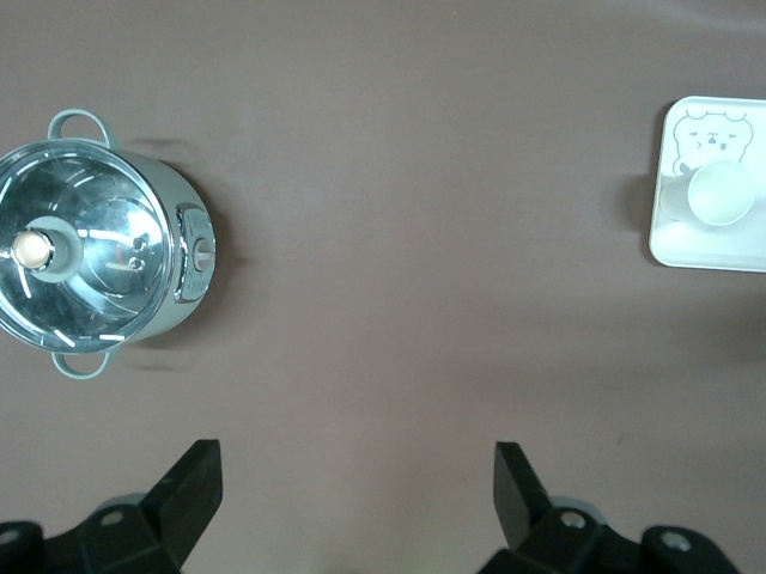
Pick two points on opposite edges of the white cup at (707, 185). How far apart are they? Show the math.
Real size: about 6.9 cm
Opposite edges: (707, 164), (707, 224)
Apparent size = 224 - 164 = 60 px
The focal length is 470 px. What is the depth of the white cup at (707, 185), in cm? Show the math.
Distance = focal length * real size / apparent size = 470 * 6.9 / 60 = 54.0 cm
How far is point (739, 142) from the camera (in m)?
0.607
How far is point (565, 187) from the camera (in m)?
0.624
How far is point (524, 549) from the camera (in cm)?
9.2
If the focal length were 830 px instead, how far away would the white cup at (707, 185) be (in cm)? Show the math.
Distance = focal length * real size / apparent size = 830 * 6.9 / 60 = 95.5 cm
